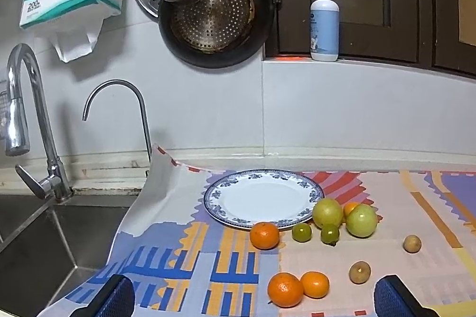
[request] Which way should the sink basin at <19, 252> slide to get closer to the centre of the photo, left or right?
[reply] right
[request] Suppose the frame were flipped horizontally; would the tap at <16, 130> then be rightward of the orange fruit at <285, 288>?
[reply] yes
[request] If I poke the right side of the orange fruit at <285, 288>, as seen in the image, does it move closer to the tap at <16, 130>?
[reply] yes
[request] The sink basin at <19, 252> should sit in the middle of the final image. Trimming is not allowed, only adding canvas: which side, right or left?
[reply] left
